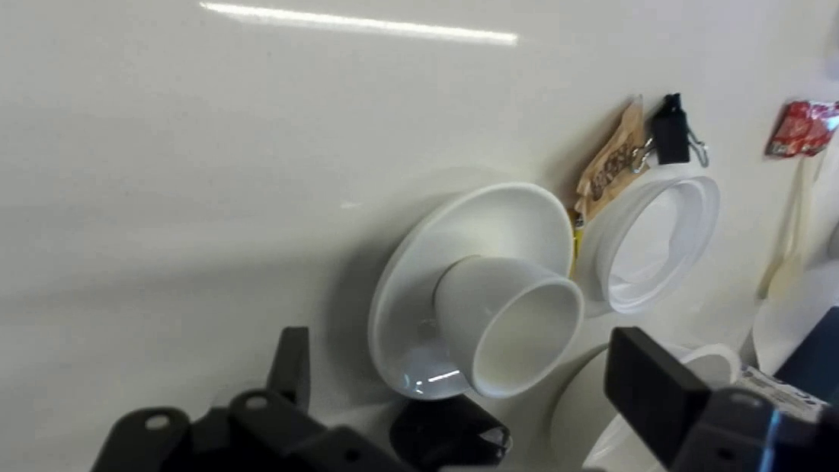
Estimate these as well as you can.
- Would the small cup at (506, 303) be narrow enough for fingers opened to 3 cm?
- no
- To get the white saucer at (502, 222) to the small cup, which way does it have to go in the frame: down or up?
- down
